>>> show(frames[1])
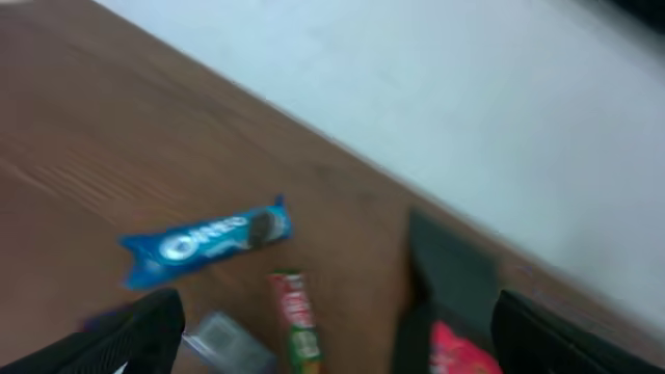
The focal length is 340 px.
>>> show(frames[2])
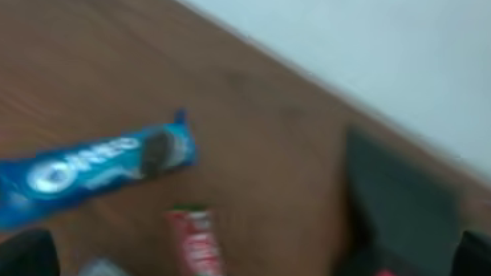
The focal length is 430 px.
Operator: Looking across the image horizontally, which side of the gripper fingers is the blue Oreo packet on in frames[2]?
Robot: left
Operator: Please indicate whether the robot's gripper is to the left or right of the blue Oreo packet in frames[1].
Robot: right
